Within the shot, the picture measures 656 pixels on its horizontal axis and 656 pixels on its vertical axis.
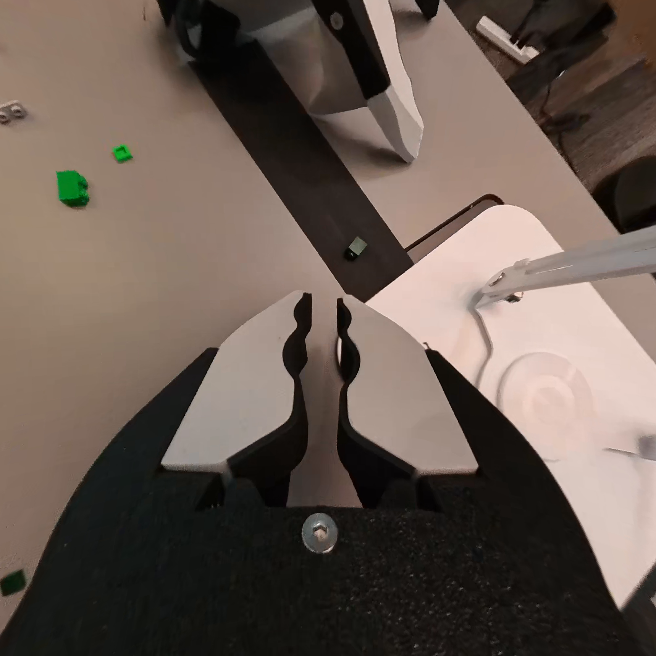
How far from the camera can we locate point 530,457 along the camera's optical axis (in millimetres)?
67

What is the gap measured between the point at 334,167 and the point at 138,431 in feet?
0.602

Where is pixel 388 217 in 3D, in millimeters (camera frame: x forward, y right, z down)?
(196, 38, -71)

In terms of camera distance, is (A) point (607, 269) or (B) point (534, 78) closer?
(A) point (607, 269)

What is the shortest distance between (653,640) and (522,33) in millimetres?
1629

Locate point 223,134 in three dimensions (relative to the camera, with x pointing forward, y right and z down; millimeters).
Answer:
(186, -65, -120)

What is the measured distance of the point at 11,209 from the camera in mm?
162

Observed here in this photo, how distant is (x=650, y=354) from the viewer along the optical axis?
21.0 cm

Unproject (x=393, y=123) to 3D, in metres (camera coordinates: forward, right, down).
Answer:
(0.169, 0.036, -0.115)

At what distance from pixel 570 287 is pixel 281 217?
0.192 meters

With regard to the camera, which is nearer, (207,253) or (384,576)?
(384,576)

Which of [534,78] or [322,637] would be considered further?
[534,78]

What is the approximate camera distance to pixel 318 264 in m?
0.186

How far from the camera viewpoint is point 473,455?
66 mm

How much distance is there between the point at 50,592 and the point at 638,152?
1.745 metres

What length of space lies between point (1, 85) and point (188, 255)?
0.143 meters

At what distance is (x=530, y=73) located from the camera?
1.046 metres

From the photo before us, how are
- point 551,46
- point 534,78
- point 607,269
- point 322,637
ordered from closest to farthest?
1. point 322,637
2. point 607,269
3. point 534,78
4. point 551,46

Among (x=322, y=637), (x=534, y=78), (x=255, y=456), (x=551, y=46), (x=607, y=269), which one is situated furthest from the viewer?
(x=551, y=46)

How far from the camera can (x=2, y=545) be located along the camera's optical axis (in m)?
0.146

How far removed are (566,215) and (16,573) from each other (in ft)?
1.227

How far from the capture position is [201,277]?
17.4 centimetres

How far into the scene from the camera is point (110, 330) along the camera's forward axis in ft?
0.537
